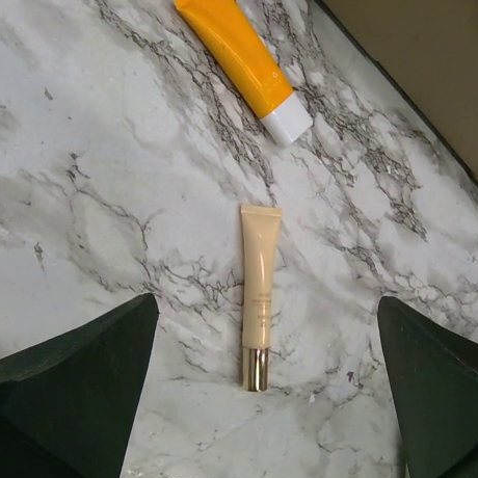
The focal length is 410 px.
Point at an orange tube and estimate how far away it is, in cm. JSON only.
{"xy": [217, 21], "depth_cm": 26.2}
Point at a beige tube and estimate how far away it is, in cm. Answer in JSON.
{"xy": [262, 220], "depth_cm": 28.3}
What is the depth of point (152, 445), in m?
0.24
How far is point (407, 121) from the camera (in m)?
0.42
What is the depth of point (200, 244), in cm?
26.5
